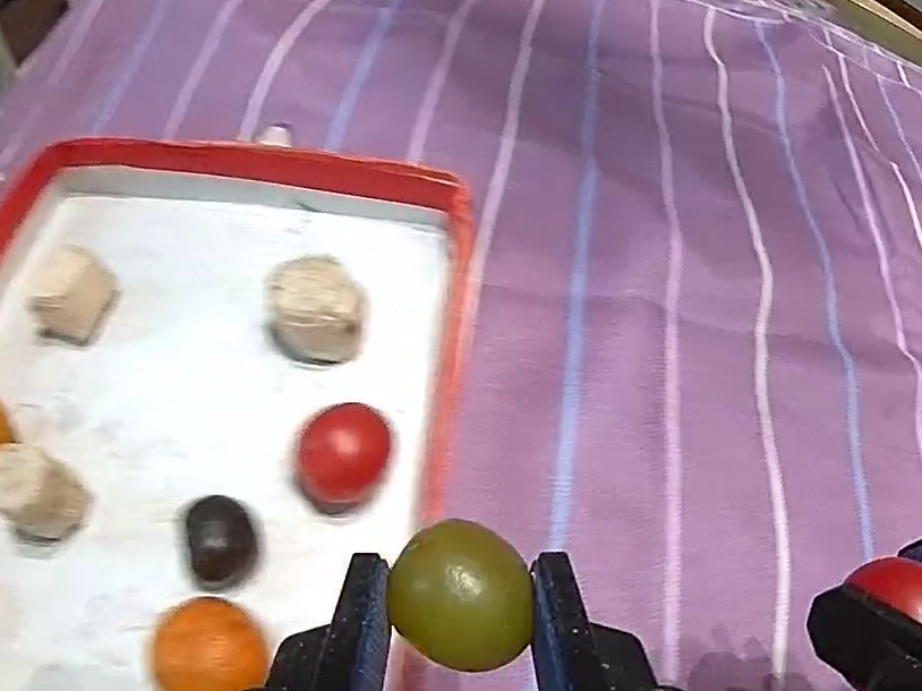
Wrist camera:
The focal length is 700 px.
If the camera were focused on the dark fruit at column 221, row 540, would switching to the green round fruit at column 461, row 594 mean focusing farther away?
No.

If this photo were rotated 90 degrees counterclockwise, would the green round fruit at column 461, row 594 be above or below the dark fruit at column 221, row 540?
Above.

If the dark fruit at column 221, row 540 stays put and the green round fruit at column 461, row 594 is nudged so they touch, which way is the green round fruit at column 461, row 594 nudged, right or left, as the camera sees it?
Left.

